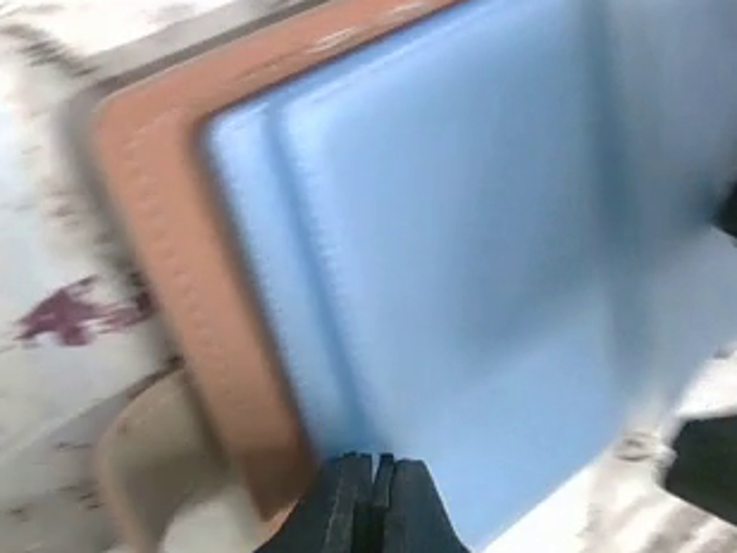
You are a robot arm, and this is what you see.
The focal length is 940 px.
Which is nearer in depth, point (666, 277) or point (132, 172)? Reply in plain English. Looks like point (132, 172).
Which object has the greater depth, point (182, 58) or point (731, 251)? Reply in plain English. I think point (731, 251).
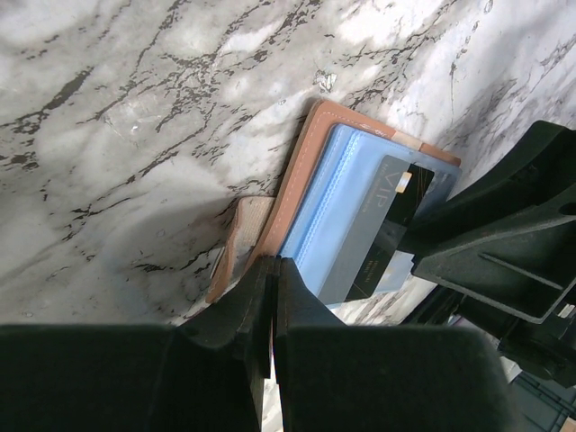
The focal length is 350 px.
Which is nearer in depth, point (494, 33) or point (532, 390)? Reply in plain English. Looks like point (494, 33).
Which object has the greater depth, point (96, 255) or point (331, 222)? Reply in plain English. I think point (331, 222).
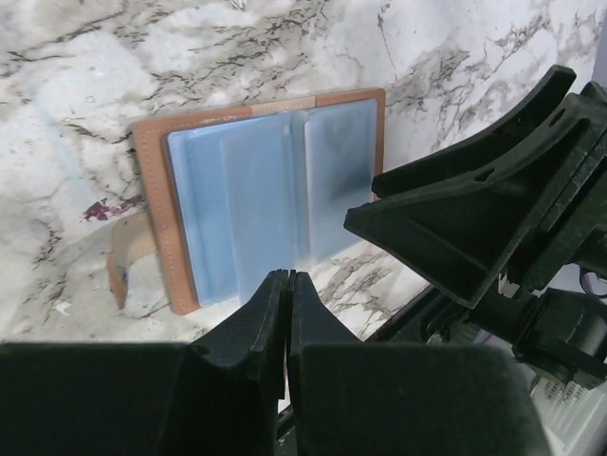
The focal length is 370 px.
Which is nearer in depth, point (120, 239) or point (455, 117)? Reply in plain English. Looks like point (120, 239).
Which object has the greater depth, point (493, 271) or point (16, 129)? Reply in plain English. I think point (493, 271).
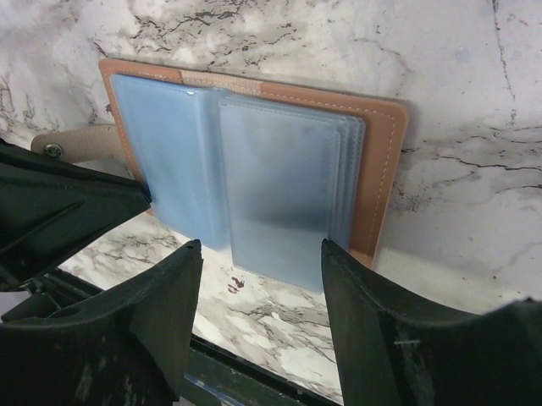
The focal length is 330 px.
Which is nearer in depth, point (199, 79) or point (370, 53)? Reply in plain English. Looks like point (370, 53).
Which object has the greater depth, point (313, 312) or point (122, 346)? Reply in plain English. I think point (313, 312).
